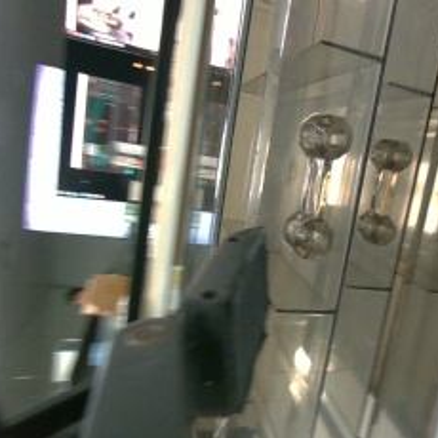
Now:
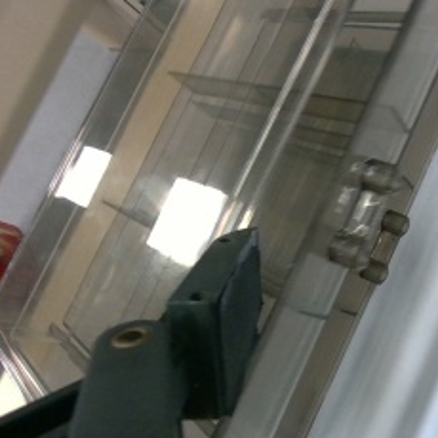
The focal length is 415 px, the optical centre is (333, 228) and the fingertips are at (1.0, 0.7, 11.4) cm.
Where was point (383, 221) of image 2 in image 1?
out of view
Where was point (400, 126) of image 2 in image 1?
[364, 57]
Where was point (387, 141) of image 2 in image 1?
[348, 84]
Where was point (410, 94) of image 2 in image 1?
[371, 16]
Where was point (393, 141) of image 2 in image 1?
[361, 80]
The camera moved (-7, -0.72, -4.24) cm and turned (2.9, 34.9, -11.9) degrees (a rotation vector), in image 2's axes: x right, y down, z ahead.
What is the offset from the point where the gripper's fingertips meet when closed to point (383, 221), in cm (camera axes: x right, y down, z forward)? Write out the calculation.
Same point in image 1: out of view, so can't triangulate
Depth by eye ≈ 20.0 cm
Right of the camera = (x − centre x) × depth / focal length = (383 − 333) × 20.0 / 415 = 2.4 cm
Down from the camera = (y − centre y) × depth / focal length = (221 − 228) × 20.0 / 415 = -0.3 cm
From the fingertips = (right, down, depth) − fingertips = (2.4, -0.3, 20.0) − (1.0, 0.7, 11.4) = (1.4, -1.0, 8.6) cm
Between the fingers? no
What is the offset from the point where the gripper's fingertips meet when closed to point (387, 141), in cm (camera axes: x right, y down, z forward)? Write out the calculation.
Same point in image 1: (348, 84)
Lens distortion: small
With the camera's turn undone = (348, 84) rotated by (-2.9, -34.9, 11.9) degrees = (105, 65)
Disparity in x = 105 − 387 = -282 px
Pixels from centre = 105 − 333 = -228 px
Depth = (focal length × move right − pixels from centre × move ahead) / disparity = (415 × (-7) − (-228) × (-4.24)) / (-282) = (-2905 − 966.72) / (-282) = -3871.72 / (-282) = 13.7 cm
Right of the camera = (x − centre x) × depth / focal length = (387 − 333) × 13.7 / 415 = 1.8 cm
Down from the camera = (y − centre y) × depth / focal length = (141 − 228) × 13.7 / 415 = -2.9 cm
From the fingertips = (right, down, depth) − fingertips = (1.8, -2.9, 13.7) − (1.0, 0.7, 11.4) = (0.8, -3.6, 2.3) cm
Between the fingers? no
